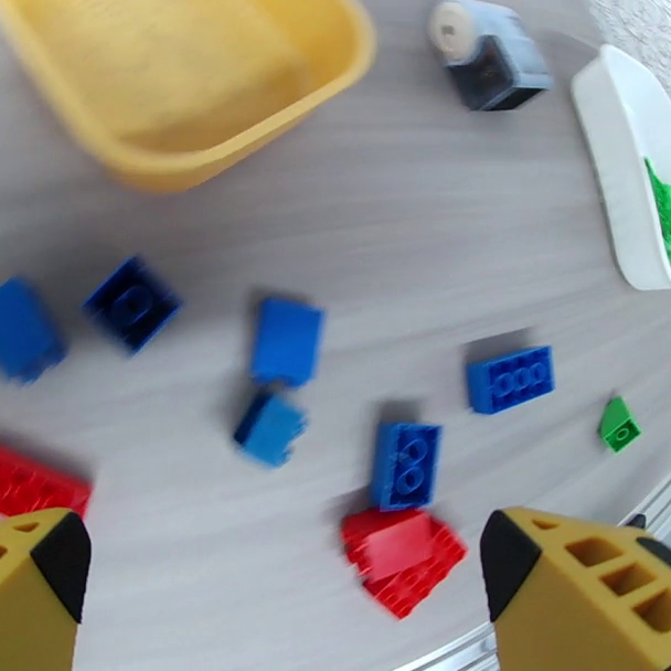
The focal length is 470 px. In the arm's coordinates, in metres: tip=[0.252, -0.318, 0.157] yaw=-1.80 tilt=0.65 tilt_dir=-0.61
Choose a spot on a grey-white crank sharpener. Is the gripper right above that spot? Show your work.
Grey-white crank sharpener: at (483, 55)
Spot straight below the gripper: (196, 450)
Error right in the image ≈ 0.181 m
Error up in the image ≈ 0.257 m
Image right, in the arm's axes = (cos(yaw), sin(yaw)) = (cos(-1.80), sin(-1.80)) = (-0.227, -0.974)
Image up, in the arm's axes = (-sin(yaw), cos(yaw)) = (0.974, -0.227)
Move = error right · image right + error up · image up = 0.181 · (-0.227, -0.974) + 0.257 · (0.974, -0.227) = (0.209, -0.235) m
Goal = tip + move = (0.252, -0.318) + (0.209, -0.235) = (0.461, -0.553) m
Length of the move = √(0.209² + (-0.235)²) = 0.314 m
Lined up (within 0.02 m)? 0.314 ≥ 0.02, so no
